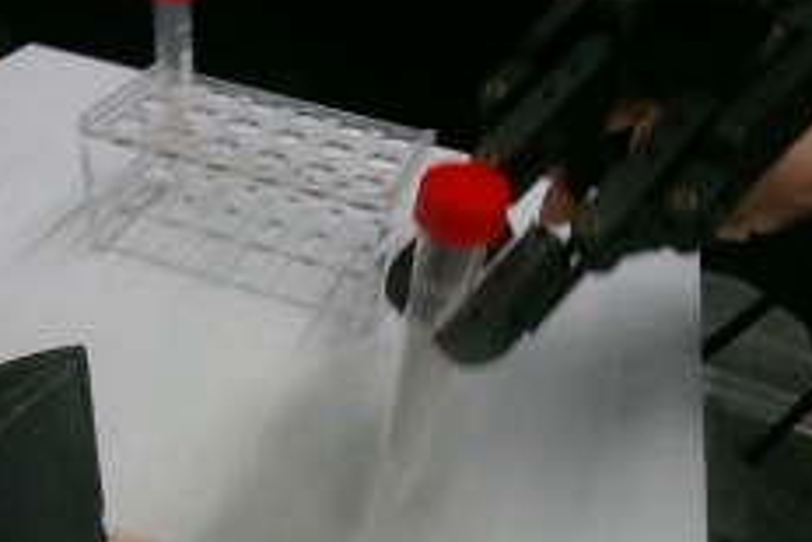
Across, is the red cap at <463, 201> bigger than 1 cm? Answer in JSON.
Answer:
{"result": true}
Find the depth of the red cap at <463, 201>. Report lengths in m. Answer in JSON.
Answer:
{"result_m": 0.17}
